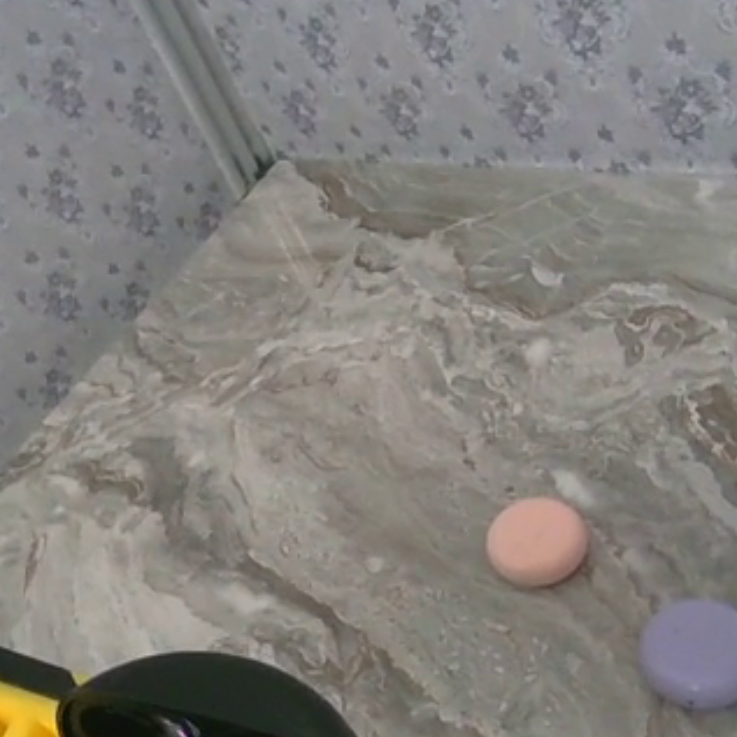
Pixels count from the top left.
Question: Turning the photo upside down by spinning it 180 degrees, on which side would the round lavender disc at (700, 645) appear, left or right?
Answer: Left

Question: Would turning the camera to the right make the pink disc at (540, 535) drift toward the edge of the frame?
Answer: No

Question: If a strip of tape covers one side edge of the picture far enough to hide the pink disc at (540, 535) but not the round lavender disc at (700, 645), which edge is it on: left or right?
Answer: Left

